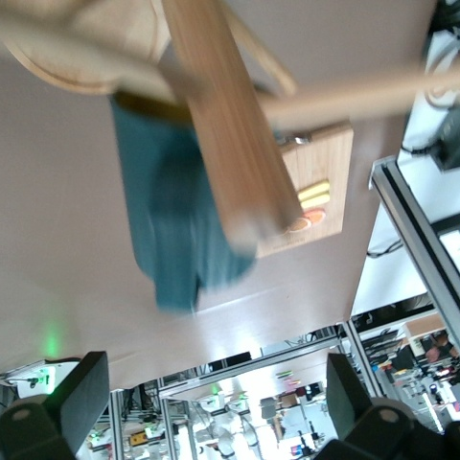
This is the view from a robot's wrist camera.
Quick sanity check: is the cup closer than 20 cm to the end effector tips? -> yes
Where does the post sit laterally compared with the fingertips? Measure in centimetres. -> 0.6 cm to the right
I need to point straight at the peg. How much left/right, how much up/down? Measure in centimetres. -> 7.3 cm to the right and 12.2 cm up
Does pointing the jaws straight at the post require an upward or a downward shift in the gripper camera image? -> up
